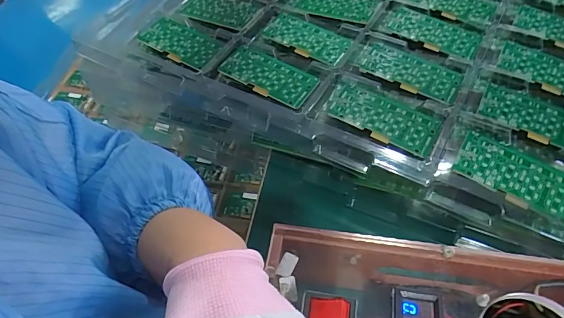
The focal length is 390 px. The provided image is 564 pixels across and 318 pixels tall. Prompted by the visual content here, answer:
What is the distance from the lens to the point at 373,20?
0.448 m

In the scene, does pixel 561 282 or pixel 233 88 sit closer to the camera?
pixel 561 282

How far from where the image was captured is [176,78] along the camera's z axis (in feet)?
1.325

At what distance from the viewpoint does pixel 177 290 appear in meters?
0.205

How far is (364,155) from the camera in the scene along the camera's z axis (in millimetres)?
343

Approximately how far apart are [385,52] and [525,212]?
0.667 feet

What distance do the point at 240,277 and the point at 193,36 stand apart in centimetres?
31.6

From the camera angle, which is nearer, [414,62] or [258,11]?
[414,62]

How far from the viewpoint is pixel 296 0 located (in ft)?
1.668

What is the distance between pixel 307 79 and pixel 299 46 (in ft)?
0.171

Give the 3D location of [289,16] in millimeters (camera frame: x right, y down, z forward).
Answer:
(8, -162, 450)

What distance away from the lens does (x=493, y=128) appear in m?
0.349

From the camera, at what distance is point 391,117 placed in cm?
36.0

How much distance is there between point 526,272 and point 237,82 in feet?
0.948

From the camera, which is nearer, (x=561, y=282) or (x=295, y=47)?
(x=561, y=282)

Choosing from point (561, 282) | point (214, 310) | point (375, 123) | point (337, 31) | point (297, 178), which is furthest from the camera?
point (337, 31)

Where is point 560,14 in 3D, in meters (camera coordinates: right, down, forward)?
(0.308, -0.160, 0.434)

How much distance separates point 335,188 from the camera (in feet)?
1.274

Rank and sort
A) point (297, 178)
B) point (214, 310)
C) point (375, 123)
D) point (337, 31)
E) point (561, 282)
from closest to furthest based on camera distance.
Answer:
1. point (214, 310)
2. point (561, 282)
3. point (375, 123)
4. point (297, 178)
5. point (337, 31)

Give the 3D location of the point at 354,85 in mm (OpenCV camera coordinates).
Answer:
(70, -71, 381)

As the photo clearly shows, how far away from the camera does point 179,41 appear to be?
17.12 inches

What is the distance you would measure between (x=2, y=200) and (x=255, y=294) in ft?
0.450

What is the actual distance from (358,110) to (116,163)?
0.210 metres
